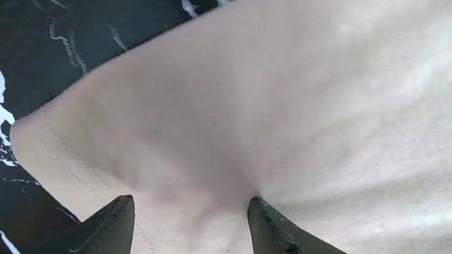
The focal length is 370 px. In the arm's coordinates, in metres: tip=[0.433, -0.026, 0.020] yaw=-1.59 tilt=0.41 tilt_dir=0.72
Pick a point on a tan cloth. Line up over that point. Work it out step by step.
Tan cloth: pixel (344, 74)
Where the gripper would land: (197, 194)
Offset right in the picture ≈ 0.047 m
Offset up in the picture ≈ 0.060 m
Picture right, in the arm's axes = (cos(yaw), sin(yaw)) = (cos(-1.59), sin(-1.59)) = (-0.019, -1.000)
Picture up, in the arm's axes = (-sin(yaw), cos(yaw)) = (1.000, -0.019)
Move = offset right × picture right + offset up × picture up = 0.047 × (-0.019, -1.000) + 0.060 × (1.000, -0.019) = (0.059, -0.048) m
Target = tip + move = (0.433, -0.026) + (0.059, -0.048) = (0.492, -0.074) m
Distance to move = √(0.059² + (-0.048)²) = 0.076 m
Lined up before moving (within 0.02 m)? 0.076 ≥ 0.02, so no
